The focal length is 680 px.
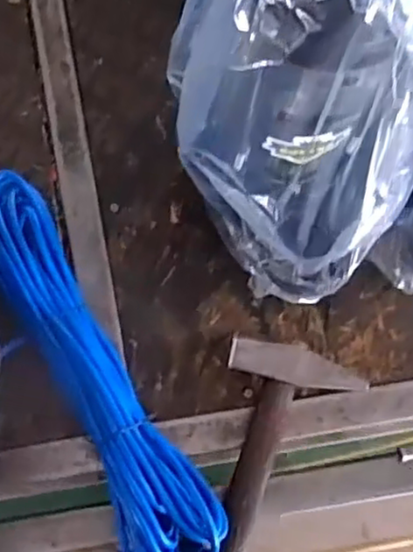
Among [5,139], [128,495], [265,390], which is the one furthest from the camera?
[5,139]

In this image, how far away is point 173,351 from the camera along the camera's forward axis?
0.65 m

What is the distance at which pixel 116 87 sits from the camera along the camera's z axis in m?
0.71

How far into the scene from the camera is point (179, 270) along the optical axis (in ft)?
2.19

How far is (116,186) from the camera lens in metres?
0.68

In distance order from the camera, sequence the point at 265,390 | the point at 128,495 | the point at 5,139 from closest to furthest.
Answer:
the point at 128,495, the point at 265,390, the point at 5,139

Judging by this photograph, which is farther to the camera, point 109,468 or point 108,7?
point 108,7

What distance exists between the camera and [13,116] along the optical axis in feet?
2.28

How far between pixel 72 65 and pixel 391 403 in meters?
0.47

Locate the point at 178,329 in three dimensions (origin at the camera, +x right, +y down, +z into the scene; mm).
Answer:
(-27, 52, 652)

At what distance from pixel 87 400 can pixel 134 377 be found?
64mm

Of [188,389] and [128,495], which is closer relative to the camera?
[128,495]

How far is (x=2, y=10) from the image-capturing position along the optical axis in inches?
28.55

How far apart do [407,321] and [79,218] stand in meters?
0.34

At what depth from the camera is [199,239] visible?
2.225 ft

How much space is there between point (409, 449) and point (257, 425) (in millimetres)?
133

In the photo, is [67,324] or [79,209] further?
[79,209]

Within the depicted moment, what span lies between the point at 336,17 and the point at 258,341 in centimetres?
34.1

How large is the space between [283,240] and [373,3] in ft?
0.77

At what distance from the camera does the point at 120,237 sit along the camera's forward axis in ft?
2.19

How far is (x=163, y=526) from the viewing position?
1.905 feet

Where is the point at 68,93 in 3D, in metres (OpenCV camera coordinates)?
(-0.144, -0.189, 0.703)

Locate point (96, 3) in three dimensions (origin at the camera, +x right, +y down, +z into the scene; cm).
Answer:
(-11.9, -29.1, 73.4)
